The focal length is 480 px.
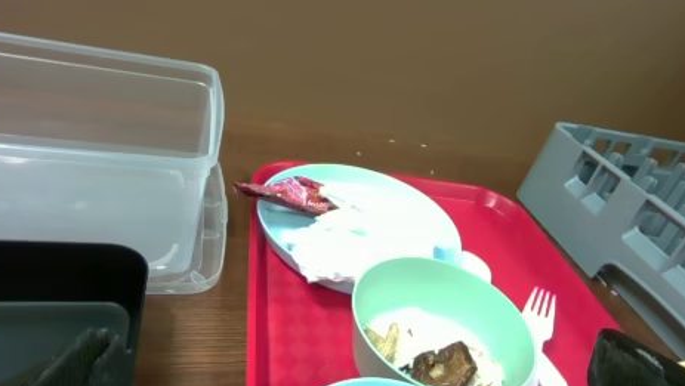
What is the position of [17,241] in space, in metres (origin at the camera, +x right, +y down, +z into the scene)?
(-0.186, 0.028, 0.281)

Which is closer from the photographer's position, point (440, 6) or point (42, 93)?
point (42, 93)

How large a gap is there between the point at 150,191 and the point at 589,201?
0.419 meters

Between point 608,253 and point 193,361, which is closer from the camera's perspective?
point 193,361

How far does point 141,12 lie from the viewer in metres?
0.527

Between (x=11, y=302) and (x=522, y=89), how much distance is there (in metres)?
0.632

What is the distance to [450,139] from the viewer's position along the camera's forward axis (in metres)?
0.693

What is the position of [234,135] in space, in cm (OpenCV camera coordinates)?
(-12.3, -6.6, 55.5)

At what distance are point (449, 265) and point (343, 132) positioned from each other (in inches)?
12.88

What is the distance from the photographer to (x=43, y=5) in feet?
1.661

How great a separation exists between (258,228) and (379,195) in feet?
0.455

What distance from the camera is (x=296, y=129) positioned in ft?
2.010

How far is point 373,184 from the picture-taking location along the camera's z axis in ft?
1.630

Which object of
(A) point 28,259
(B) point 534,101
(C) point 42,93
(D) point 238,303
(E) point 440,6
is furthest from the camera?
(B) point 534,101

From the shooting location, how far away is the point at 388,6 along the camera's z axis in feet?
1.889

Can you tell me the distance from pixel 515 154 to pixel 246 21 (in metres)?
0.434

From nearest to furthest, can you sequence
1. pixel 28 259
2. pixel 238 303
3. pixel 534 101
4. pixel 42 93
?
pixel 28 259, pixel 238 303, pixel 42 93, pixel 534 101

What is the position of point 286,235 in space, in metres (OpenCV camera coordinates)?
(-0.047, 0.036, 0.406)

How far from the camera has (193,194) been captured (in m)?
0.298

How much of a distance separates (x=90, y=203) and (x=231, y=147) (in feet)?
0.838

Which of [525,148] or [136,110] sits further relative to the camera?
[525,148]

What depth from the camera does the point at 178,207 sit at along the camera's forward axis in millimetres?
298

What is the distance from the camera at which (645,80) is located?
0.710 metres
